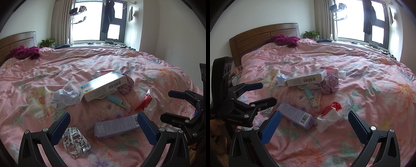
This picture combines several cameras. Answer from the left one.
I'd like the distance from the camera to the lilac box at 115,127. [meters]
It's roughly 0.166 m from the lens.
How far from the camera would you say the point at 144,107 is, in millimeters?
Close to 198 mm.
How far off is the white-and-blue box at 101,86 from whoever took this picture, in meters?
It's roughly 0.198 m from the lens.
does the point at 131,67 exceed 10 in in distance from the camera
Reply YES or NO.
YES.
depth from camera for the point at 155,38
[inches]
I'd say 48.3 in.
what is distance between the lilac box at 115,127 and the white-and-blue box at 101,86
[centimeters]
It's about 10.5 cm.
